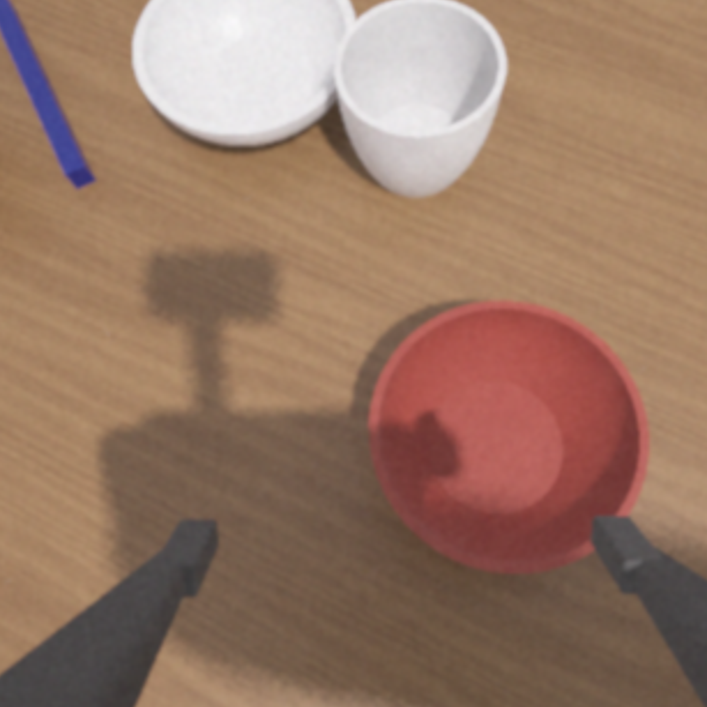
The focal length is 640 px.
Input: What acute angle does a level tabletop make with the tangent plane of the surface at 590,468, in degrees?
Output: 51°.
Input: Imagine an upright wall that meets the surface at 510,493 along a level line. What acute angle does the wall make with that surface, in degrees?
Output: 90°.
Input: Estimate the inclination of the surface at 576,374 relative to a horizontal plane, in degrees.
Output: 58°.
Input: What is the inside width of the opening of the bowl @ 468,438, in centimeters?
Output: 10 centimetres.
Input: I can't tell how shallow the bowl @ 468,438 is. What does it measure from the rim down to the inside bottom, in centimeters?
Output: 4 centimetres.
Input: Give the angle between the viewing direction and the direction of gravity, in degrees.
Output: 19°.
